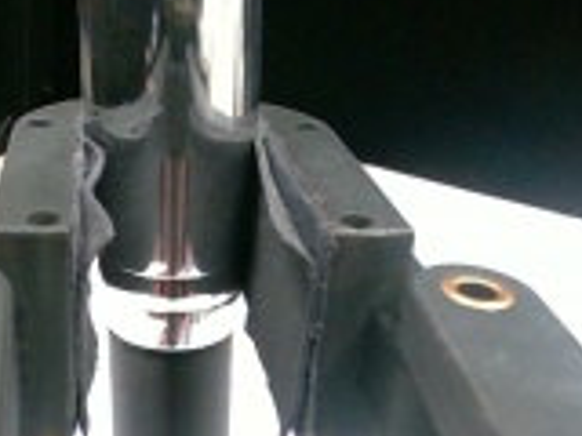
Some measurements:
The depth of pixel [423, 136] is 88.0cm.
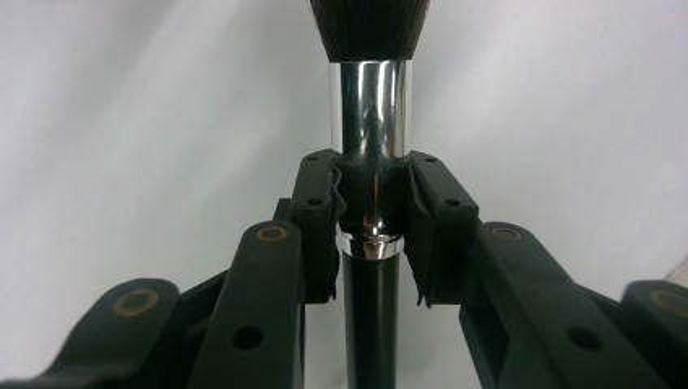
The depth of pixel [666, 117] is 13.6cm.
